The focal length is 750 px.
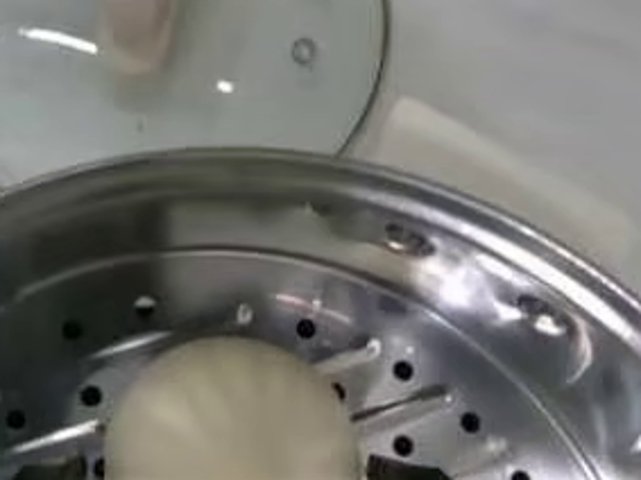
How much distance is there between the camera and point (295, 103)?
17.13 inches

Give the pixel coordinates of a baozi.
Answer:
(220,442)

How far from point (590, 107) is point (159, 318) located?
32.9cm

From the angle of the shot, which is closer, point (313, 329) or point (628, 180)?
point (313, 329)

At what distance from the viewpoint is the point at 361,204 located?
0.243m

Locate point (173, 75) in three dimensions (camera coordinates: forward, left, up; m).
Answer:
(0.423, 0.084, 0.092)

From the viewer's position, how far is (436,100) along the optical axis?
0.459 metres

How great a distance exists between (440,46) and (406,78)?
1.21 inches

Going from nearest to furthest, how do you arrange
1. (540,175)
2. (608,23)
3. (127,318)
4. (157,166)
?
(157,166)
(127,318)
(540,175)
(608,23)

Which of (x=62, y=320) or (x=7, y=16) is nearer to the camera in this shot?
(x=62, y=320)

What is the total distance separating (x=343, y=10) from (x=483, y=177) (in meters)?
0.126

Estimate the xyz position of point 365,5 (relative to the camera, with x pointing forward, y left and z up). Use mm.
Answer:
(459, -24, 136)

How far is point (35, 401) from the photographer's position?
23.9 centimetres

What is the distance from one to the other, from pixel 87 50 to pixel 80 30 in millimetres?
13

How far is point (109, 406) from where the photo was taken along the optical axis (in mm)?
244

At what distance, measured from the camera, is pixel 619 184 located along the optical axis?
472 mm

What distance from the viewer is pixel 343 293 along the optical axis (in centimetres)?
26.1

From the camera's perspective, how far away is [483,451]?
0.867 ft
